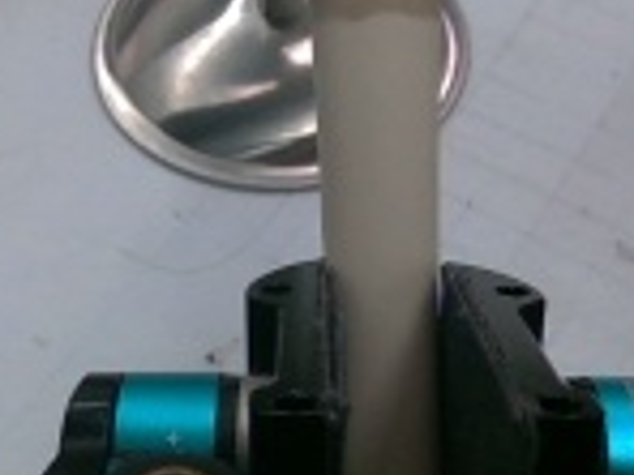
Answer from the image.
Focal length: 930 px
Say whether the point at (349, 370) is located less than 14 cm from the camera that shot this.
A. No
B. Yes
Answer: B.
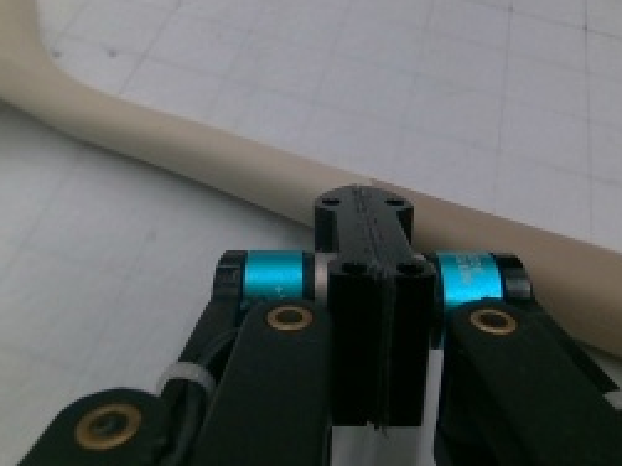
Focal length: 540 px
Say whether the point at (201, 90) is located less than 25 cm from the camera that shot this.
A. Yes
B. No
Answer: A.
